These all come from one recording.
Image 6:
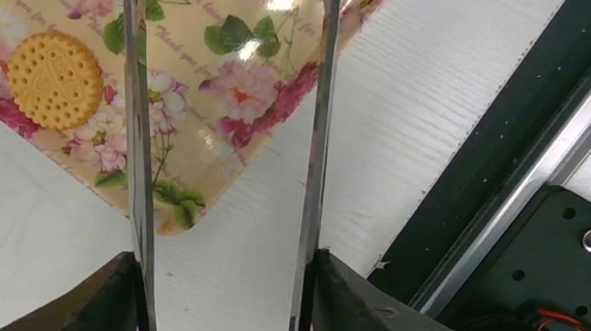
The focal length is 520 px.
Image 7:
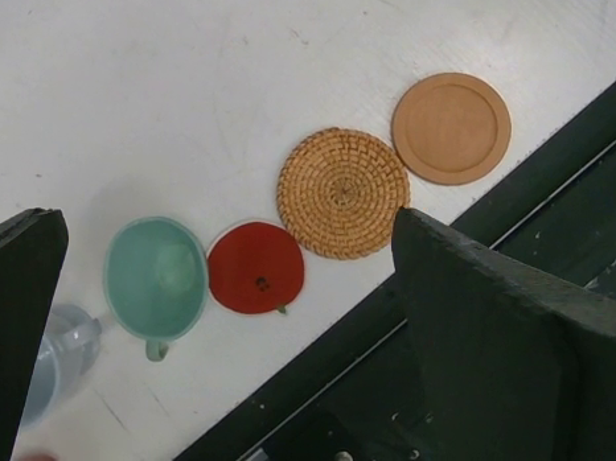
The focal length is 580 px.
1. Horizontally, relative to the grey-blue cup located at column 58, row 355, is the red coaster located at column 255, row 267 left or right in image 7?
Right.
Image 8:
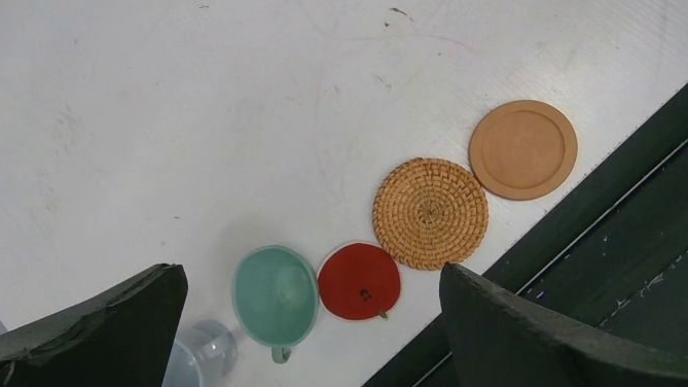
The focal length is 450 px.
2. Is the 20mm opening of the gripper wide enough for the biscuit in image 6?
No.
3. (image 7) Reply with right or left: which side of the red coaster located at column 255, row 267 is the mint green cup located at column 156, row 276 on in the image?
Left.
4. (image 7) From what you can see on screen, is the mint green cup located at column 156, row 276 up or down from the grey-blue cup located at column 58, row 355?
Up.
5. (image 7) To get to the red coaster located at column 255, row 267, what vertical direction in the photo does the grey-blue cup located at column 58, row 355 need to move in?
Up.
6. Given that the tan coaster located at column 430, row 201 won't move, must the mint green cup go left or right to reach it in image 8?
Right.
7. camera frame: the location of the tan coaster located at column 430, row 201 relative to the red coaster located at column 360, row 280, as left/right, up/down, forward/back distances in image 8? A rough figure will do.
64mm right, 79mm up, 26mm back.
